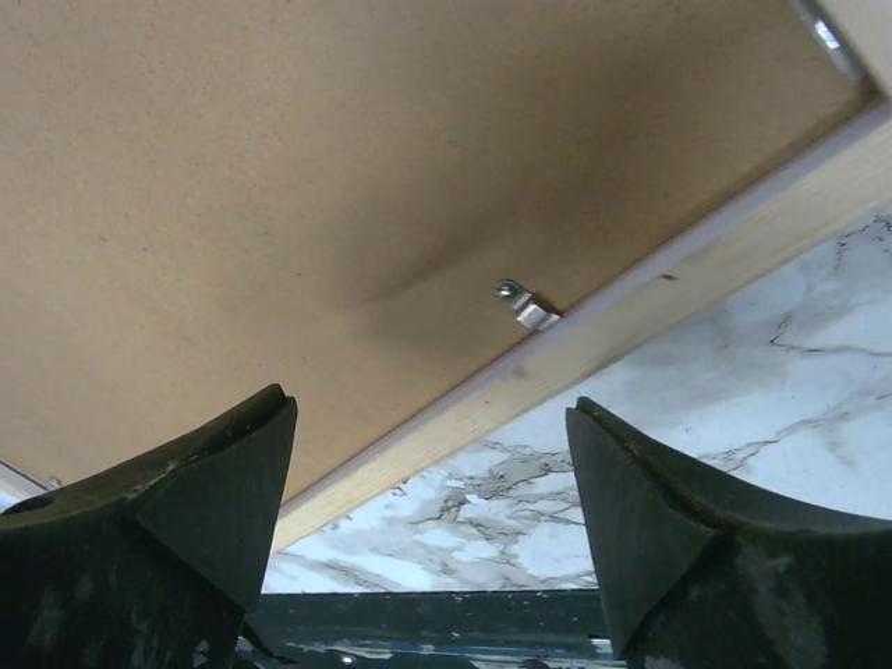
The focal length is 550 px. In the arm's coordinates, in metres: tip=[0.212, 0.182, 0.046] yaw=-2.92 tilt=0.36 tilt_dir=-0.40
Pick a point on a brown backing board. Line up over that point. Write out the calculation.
Brown backing board: pixel (289, 194)
Going straight down, the gripper lands at: (462, 338)
Offset right in the image ≈ -0.051 m
Offset up in the image ≈ 0.043 m
Image right, in the arm's axes = (cos(yaw), sin(yaw)) = (cos(-2.92), sin(-2.92)) = (-0.976, -0.220)
Image up, in the arm's axes = (-sin(yaw), cos(yaw)) = (0.220, -0.976)
Move = offset right * image right + offset up * image up = -0.051 * (-0.976, -0.220) + 0.043 * (0.220, -0.976) = (0.059, -0.031) m
Target = tip + move = (0.212, 0.182) + (0.059, -0.031) = (0.271, 0.151) m
Length of the move = sqrt(0.059^2 + (-0.031)^2) = 0.067 m
Already lined up (within 0.02 m)? 0.067 >= 0.02, so no
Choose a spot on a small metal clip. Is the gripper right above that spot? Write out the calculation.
Small metal clip: pixel (534, 314)
Going straight down, the gripper lands at: (462, 338)
Offset right in the image ≈ 0.022 m
Offset up in the image ≈ 0.014 m
Image right, in the arm's axes = (cos(yaw), sin(yaw)) = (cos(-2.92), sin(-2.92)) = (-0.976, -0.220)
Image up, in the arm's axes = (-sin(yaw), cos(yaw)) = (0.220, -0.976)
Move = offset right * image right + offset up * image up = 0.022 * (-0.976, -0.220) + 0.014 * (0.220, -0.976) = (-0.018, -0.019) m
Target = tip + move = (0.212, 0.182) + (-0.018, -0.019) = (0.194, 0.163) m
Length of the move = sqrt((-0.018)^2 + (-0.019)^2) = 0.026 m
Lined up (within 0.02 m)? 0.026 >= 0.02, so no
